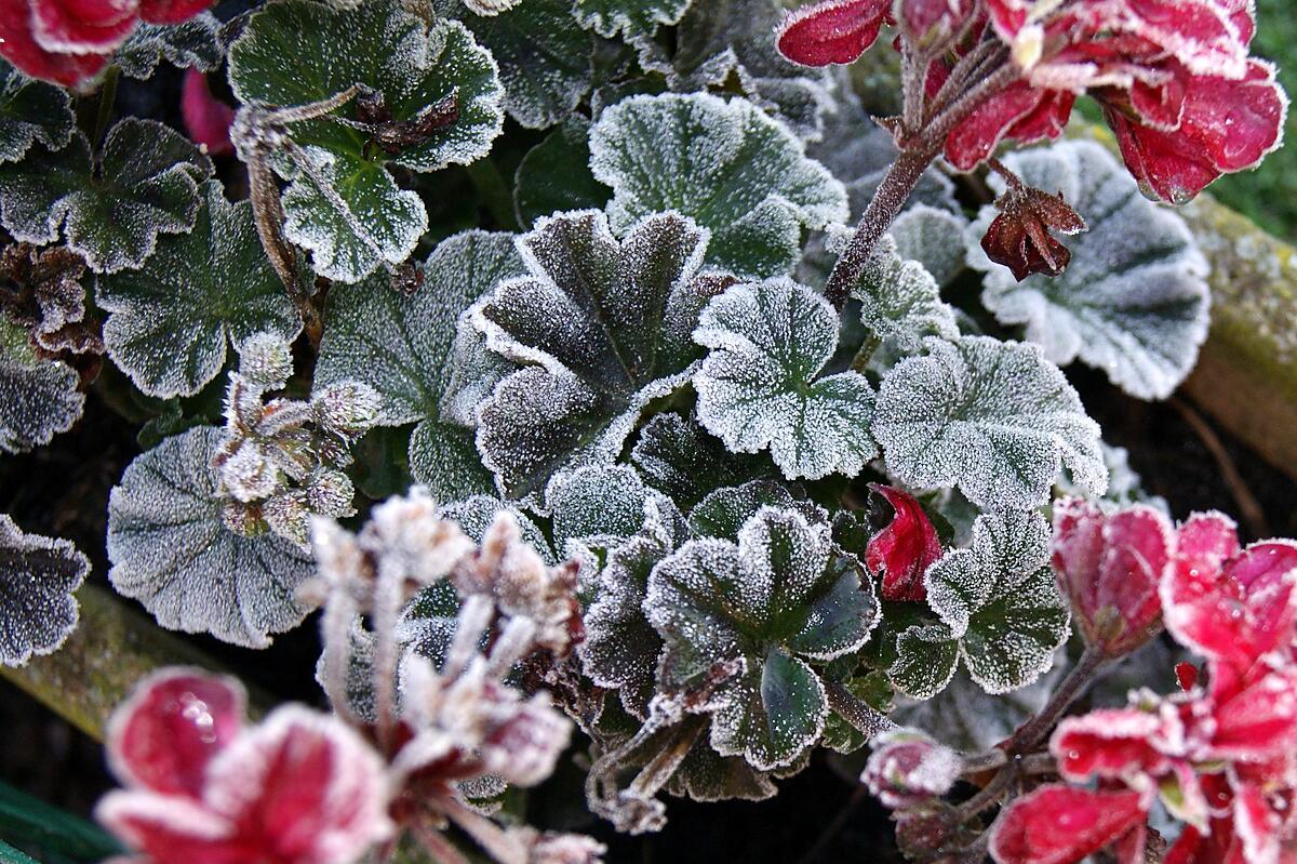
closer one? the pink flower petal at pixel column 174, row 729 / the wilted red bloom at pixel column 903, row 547 The pink flower petal
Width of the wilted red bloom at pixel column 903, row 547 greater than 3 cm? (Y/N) N
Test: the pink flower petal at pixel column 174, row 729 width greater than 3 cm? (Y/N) N
